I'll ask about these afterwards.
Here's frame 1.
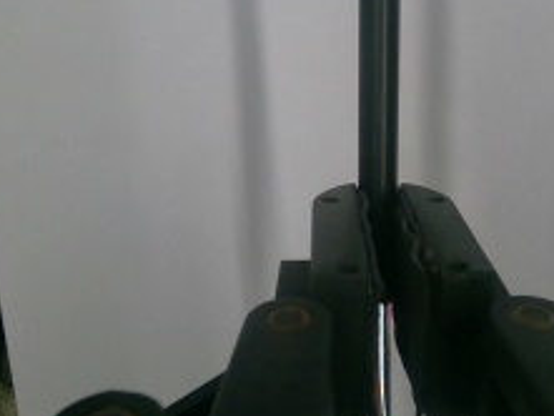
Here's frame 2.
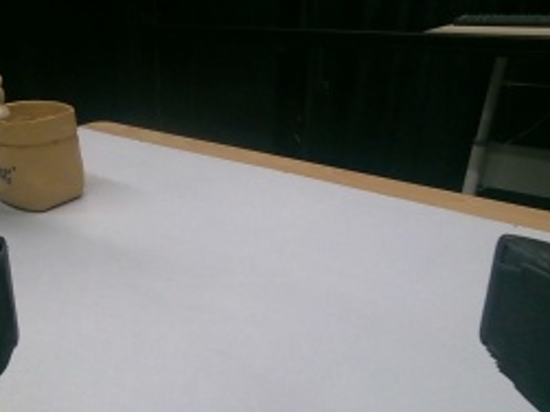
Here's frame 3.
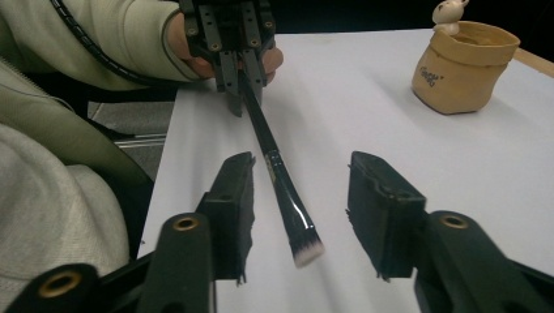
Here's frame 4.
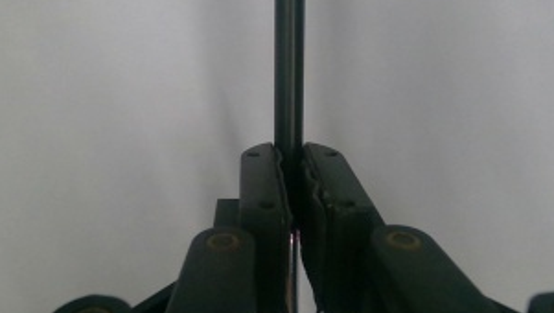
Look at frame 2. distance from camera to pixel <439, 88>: 199.6 cm.
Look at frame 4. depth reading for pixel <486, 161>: 15.1 cm.
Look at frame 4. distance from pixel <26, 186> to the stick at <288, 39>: 11.5 cm.
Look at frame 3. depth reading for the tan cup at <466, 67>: 27.7 cm.
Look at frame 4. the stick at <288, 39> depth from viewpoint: 8.3 cm.
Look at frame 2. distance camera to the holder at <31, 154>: 35.2 cm.
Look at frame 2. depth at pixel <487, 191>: 185.8 cm.
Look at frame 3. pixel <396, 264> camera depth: 7.5 cm.
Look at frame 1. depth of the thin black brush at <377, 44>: 8.0 cm.
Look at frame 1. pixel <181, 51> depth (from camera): 16.5 cm.
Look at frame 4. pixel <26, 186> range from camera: 14.0 cm.
